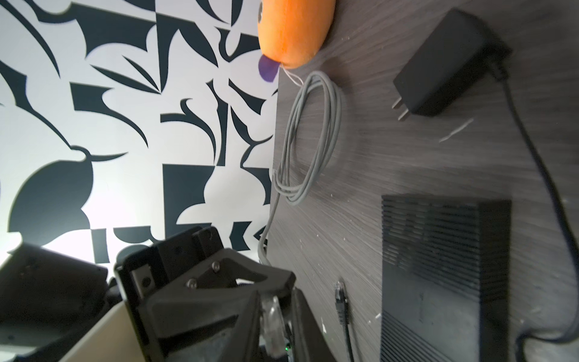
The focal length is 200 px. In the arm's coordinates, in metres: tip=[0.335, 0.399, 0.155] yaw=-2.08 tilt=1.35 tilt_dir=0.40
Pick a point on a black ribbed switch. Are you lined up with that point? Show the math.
Black ribbed switch: at (439, 282)
Spot straight below the gripper: (443, 279)
Offset right in the picture ≈ -0.003 m
Offset up in the picture ≈ -0.002 m
Picture right, in the arm's axes = (cos(yaw), sin(yaw)) = (cos(-2.08), sin(-2.08)) = (-0.487, -0.873)
Picture up, in the arm's axes = (-sin(yaw), cos(yaw)) = (0.873, -0.487)
Move = offset right · picture right + offset up · picture up = -0.003 · (-0.487, -0.873) + (-0.002) · (0.873, -0.487) = (0.000, 0.004) m
New position = tip + move = (0.335, 0.399) + (0.000, 0.004) = (0.335, 0.403) m
Distance to move = √(0.000² + 0.004²) = 0.004 m
Lined up (within 0.02 m)? 0.004 < 0.02, so yes
